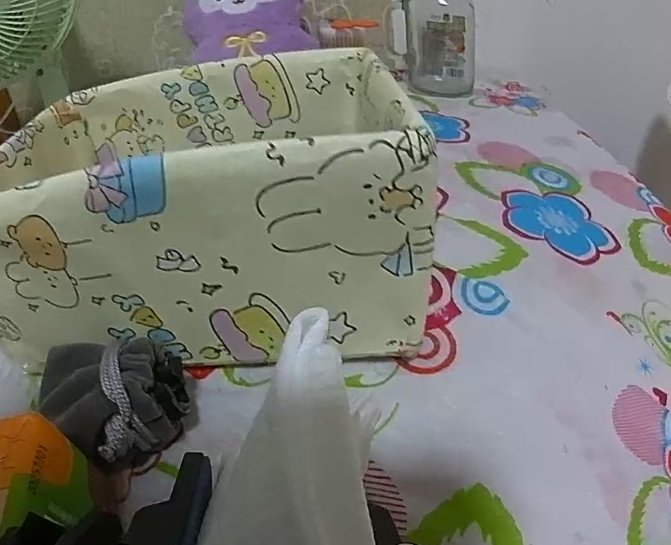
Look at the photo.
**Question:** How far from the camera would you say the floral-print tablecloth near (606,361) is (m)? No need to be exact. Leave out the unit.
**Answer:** 0.19

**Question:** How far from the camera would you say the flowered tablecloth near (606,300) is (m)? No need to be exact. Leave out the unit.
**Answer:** 0.22

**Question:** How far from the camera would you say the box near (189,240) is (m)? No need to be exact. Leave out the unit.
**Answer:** 0.15

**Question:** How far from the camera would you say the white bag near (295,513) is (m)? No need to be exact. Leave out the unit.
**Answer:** 0.06

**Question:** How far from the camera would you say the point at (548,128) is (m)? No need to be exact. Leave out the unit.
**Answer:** 0.42

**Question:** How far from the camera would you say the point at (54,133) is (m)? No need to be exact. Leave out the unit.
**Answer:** 0.23

